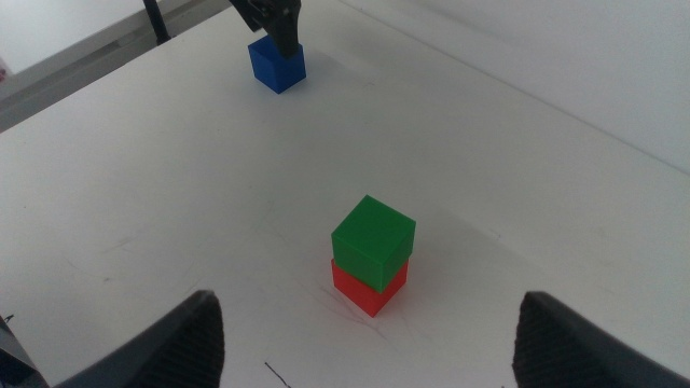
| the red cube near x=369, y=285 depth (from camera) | 419 mm. |
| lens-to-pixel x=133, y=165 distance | 583 mm. |
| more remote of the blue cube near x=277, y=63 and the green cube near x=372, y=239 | The blue cube. |
